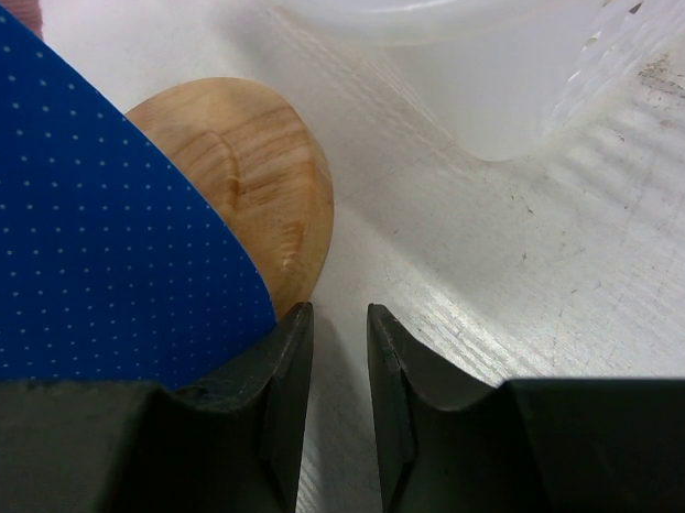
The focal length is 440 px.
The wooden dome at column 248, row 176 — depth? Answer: 16.8cm
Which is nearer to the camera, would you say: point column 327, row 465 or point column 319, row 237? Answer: point column 327, row 465
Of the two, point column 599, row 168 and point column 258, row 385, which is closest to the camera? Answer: point column 258, row 385
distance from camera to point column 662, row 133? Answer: 14.2cm
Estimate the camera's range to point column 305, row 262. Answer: 15.5cm
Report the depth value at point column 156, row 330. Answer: 10.1cm
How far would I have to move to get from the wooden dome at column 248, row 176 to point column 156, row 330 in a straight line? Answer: 8.3cm
